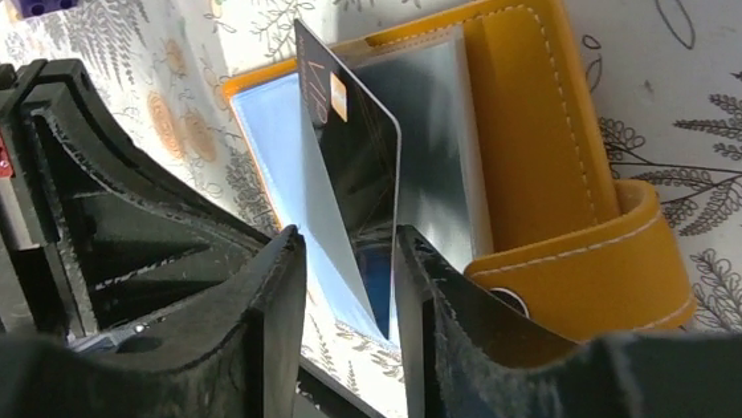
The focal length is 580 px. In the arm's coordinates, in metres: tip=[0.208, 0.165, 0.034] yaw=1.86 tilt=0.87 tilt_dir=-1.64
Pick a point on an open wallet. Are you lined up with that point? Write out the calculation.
Open wallet: pixel (534, 93)
Spot straight below the gripper: (367, 225)
Error right in the picture ≈ 0.031 m
Error up in the picture ≈ 0.044 m
Picture right, in the arm's axes = (cos(yaw), sin(yaw)) = (cos(1.86), sin(1.86)) = (-0.285, 0.958)
Picture up, in the arm's axes = (-sin(yaw), cos(yaw)) = (-0.958, -0.285)
Move = error right × picture right + error up × picture up = 0.031 × (-0.285, 0.958) + 0.044 × (-0.958, -0.285) = (-0.051, 0.017) m
Target = tip + move = (0.208, 0.165) + (-0.051, 0.017) = (0.157, 0.182) m
Length of the move = √((-0.051)² + 0.017²) = 0.054 m
Lined up (within 0.02 m)? 0.054 ≥ 0.02, so no
